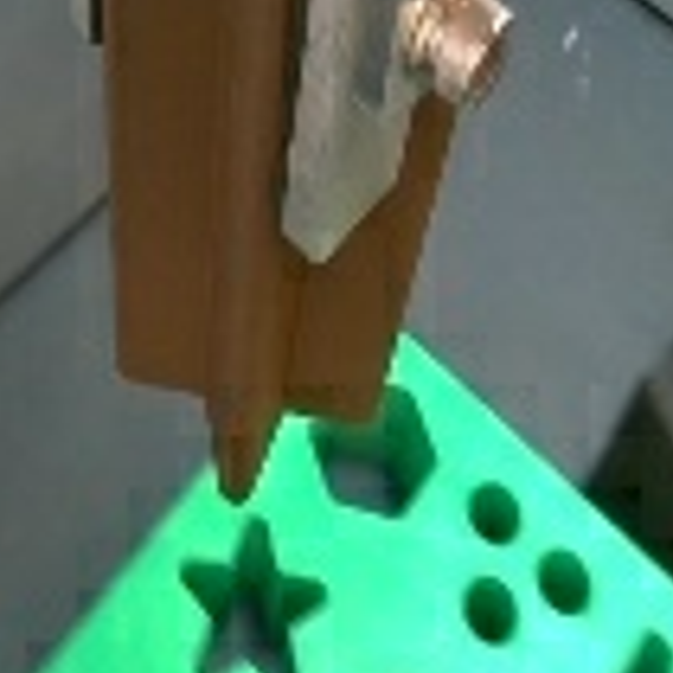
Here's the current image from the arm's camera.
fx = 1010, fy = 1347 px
How much farther from the viewer is the point at (528, 144) than the point at (35, 253)? Round it.
9 cm

How much farther from the viewer is the point at (528, 227) than the point at (644, 644)? Round it.
14 cm

How much farther from the viewer is the point at (317, 515) than the point at (349, 355)? Round it.
23 cm

how far away is the point at (445, 432) from the camera in this shot
Round it.
43 cm

How far is the point at (528, 227) from the point at (35, 253)? Round it.
26 cm

